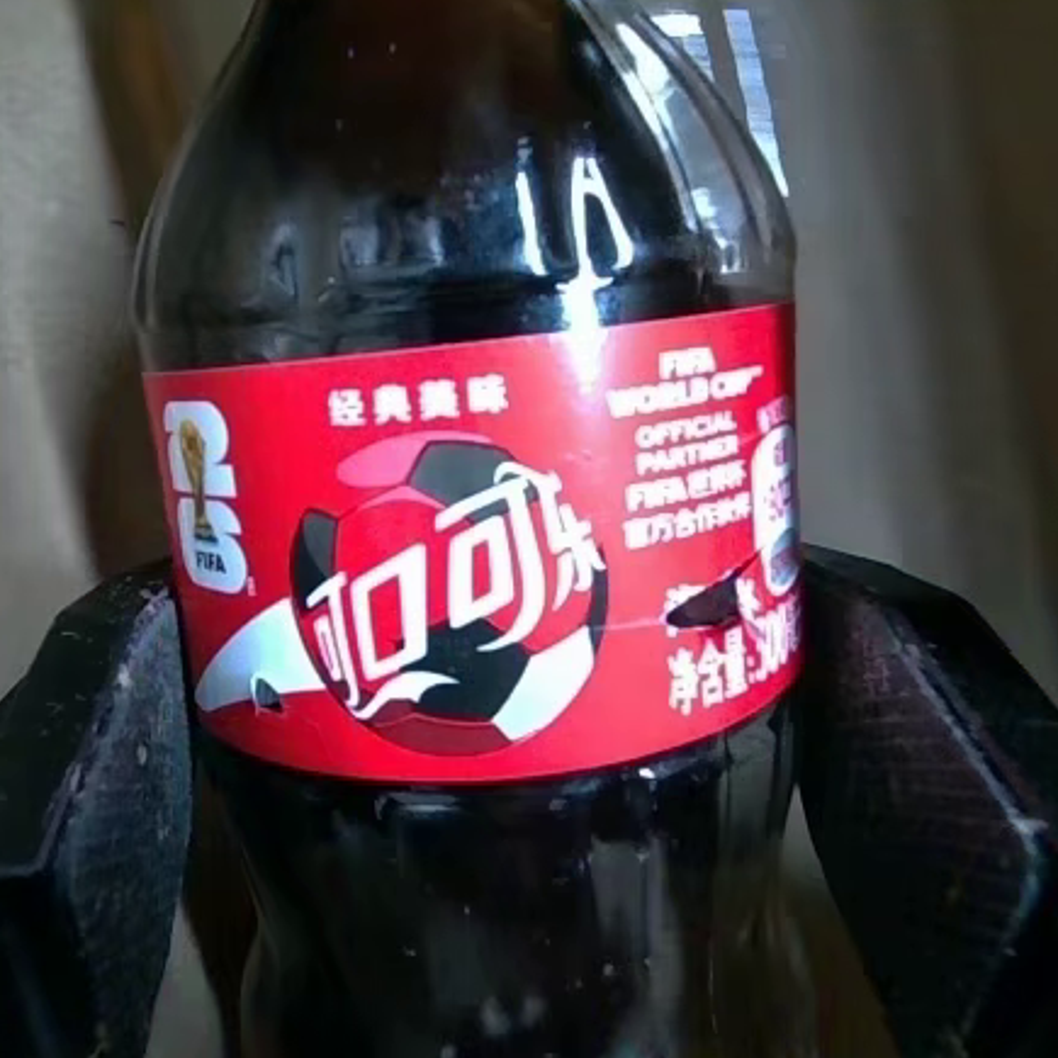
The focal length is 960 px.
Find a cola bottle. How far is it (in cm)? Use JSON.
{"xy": [463, 259], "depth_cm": 6.9}
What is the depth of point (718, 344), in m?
0.072
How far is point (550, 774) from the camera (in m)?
0.070
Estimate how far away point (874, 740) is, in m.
0.074
